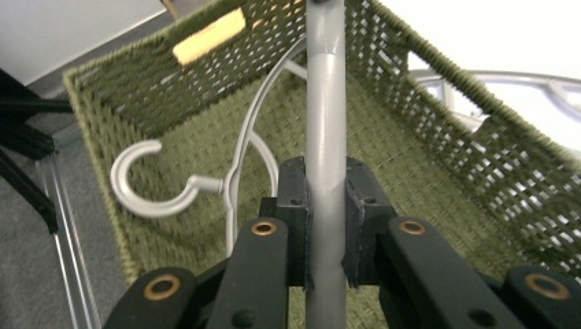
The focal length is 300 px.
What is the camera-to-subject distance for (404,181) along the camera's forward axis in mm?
290

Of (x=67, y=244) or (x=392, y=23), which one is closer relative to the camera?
(x=392, y=23)

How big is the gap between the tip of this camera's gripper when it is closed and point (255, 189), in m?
0.203

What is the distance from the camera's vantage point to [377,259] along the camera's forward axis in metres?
0.079

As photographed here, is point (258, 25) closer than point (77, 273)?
Yes

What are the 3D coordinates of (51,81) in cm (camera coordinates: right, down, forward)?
(-102.1, -35.2, 125.5)

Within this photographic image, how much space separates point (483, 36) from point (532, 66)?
0.063 m

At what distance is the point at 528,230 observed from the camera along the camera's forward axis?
23.0 centimetres

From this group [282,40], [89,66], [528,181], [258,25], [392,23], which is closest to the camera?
[528,181]

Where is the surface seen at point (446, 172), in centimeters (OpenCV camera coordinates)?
(15.0, 0.7, 28.7)

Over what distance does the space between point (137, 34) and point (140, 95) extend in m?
1.251

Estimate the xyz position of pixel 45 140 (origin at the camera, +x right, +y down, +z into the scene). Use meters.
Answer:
(-0.945, -0.092, 1.135)

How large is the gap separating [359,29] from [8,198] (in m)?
1.419

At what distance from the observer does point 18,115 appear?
1036 mm

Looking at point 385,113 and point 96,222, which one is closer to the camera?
point 385,113

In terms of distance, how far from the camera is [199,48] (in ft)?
1.023

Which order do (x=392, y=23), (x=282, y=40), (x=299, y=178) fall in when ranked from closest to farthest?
(x=299, y=178)
(x=392, y=23)
(x=282, y=40)

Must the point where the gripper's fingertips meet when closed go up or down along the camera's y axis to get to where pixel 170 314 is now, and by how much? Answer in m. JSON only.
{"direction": "down", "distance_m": 0.019}

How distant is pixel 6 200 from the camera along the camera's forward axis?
3.628 feet

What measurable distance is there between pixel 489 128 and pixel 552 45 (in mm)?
228

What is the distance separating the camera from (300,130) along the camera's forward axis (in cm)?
32.8

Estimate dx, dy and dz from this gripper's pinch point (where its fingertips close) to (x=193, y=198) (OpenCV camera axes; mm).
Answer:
(-86, 19, 121)

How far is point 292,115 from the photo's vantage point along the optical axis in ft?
1.107

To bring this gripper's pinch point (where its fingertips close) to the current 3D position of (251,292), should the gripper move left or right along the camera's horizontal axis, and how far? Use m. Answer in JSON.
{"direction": "left", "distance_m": 0.017}

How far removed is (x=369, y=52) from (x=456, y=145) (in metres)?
0.120

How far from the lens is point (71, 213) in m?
1.046
